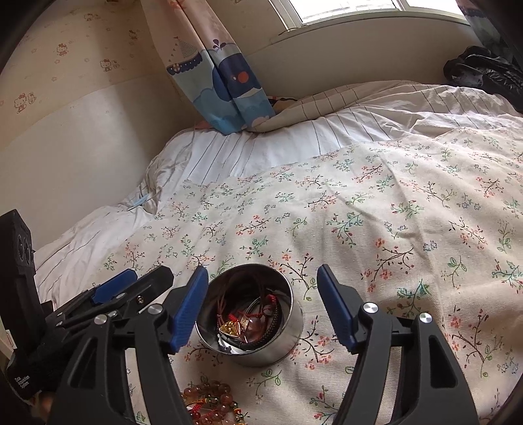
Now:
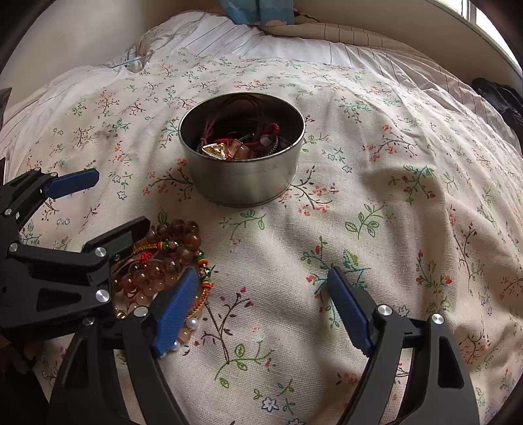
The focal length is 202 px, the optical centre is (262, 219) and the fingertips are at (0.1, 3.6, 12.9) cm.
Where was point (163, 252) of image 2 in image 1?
[208, 404]
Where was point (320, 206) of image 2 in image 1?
[323, 358]
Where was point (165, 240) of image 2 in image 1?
[208, 397]
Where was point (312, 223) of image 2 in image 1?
[316, 375]
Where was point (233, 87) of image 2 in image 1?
[236, 235]
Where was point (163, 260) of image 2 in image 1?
[209, 410]
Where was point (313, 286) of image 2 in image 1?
[319, 420]
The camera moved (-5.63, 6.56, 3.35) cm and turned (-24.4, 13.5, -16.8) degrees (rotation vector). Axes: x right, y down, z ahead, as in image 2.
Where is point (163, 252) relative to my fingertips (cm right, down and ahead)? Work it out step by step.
Same point in image 1: (208, 404)
Lens distortion: too large to triangulate
Depth ≈ 12.5 cm
Right of the camera ≈ -6.8 cm
Down from the camera ≈ 2.3 cm
Offset = (right, down, depth) - fingertips = (-6.8, 2.3, 12.5) - (0.1, 3.6, 12.9) = (-6.9, -1.3, -0.4) cm
Between the fingers? no
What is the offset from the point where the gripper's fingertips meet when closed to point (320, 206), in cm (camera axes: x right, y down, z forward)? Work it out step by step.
Same point in image 1: (323, 358)
Lens distortion: noticeable, but triangulation still works here
With the camera's turn undone = (323, 358) rotated by (24.4, -13.5, 16.8) degrees = (245, 257)
Shift in x = 245 - 320 = -75 px
Pixels from centre = 245 - 262 = -17 px
Depth = (focal length × move right - pixels from centre × move ahead) / shift = (202 × (-5.63) - (-17) × 3.35) / (-75) = (-1137.26 - (-56.95)) / (-75) = -1080.31 / (-75) = 14.4 cm
Right of the camera = (x - centre x) × depth / focal length = (320 - 262) × 14.4 / 202 = 4.1 cm
Down from the camera = (y - centre y) × depth / focal length = (206 - 219) × 14.4 / 202 = -0.9 cm
Offset = (right, down, depth) - fingertips = (4.1, -0.9, 14.4) - (0.1, 3.6, 12.9) = (4.0, -4.5, 1.5) cm
Between the fingers? no
